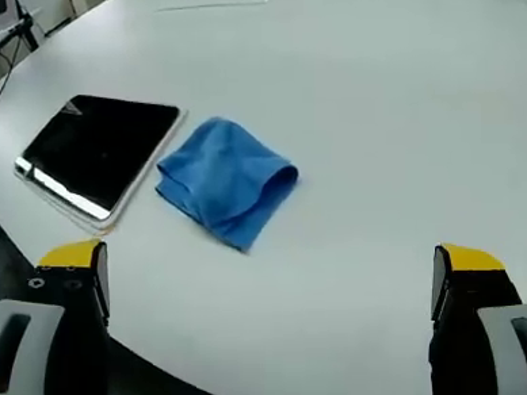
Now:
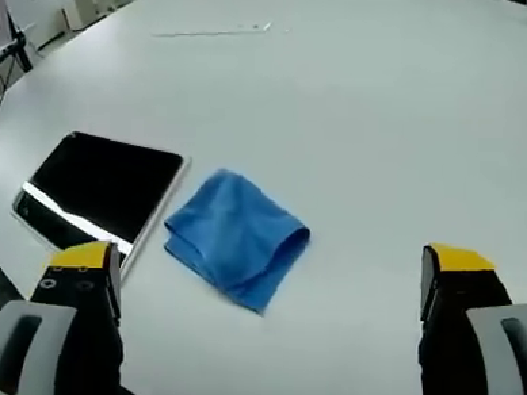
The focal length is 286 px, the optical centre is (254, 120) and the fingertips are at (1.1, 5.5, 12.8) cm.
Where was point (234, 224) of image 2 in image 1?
[224, 163]
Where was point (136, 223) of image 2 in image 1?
[130, 173]
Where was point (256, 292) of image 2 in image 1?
[243, 230]
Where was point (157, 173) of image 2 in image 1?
[154, 126]
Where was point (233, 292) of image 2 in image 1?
[219, 229]
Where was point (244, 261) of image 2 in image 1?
[232, 199]
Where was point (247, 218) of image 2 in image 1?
[237, 159]
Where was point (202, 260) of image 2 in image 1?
[191, 196]
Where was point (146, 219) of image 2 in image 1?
[140, 167]
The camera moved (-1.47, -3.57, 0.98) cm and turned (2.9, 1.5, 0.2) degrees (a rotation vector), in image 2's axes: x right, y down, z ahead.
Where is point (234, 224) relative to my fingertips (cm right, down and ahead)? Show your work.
In image 1: (224, 163)
Lens distortion: too large to triangulate
Depth by eye ≈ 21.4 cm
Right of the camera ≈ -1.6 cm
Down from the camera ≈ 8.2 cm
Offset = (right, down, depth) - fingertips = (-1.6, 8.2, 21.4) - (1.1, 5.5, 12.8) = (-2.7, 2.7, 8.6) cm
Between the fingers? no
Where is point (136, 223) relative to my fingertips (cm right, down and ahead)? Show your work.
In image 1: (130, 173)
Lens distortion: too large to triangulate
Depth by eye ≈ 23.6 cm
Right of the camera ≈ -11.0 cm
Down from the camera ≈ 9.6 cm
Offset = (right, down, depth) - fingertips = (-11.0, 9.6, 23.6) - (1.1, 5.5, 12.8) = (-12.1, 4.1, 10.8) cm
Between the fingers? no
